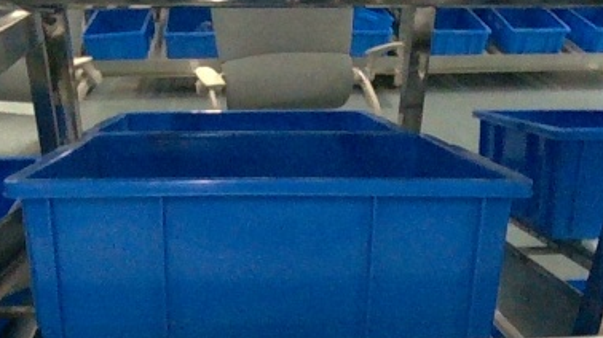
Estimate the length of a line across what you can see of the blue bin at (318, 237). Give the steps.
Actual size ≈ 44.0 cm
Edge pixels: (29, 244), (504, 233)
Size in the image = √((504 − 29)² + (244 − 233)²) = 475 px
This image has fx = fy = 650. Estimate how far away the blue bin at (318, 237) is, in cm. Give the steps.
Distance = focal length × actual size / size in the image = 650 × 44.0 / 475 = 60.2 cm
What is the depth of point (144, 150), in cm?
90.0
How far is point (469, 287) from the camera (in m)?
0.620
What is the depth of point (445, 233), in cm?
59.8
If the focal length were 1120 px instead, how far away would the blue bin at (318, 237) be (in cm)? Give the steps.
Distance = focal length × actual size / size in the image = 1120 × 44.0 / 475 = 103.7 cm
